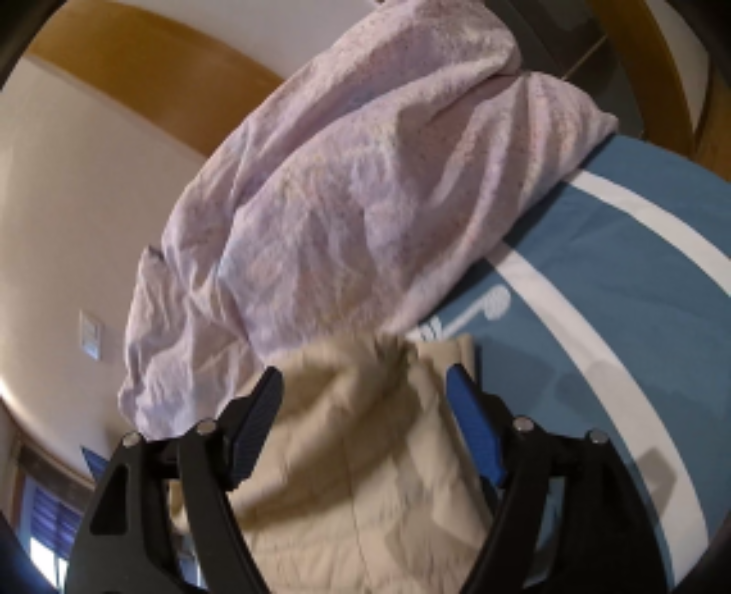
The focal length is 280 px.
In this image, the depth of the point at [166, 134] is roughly 30.4 cm.
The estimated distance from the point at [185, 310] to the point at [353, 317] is 29.7 cm.
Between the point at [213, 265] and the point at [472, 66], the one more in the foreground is the point at [472, 66].
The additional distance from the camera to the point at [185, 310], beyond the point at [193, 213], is 12.1 cm.
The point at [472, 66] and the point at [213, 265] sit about 36.6 cm from each other.
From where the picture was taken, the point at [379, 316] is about 30.9 cm away.
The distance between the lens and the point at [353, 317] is 31.2 cm.
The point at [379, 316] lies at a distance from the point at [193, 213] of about 25.2 cm.
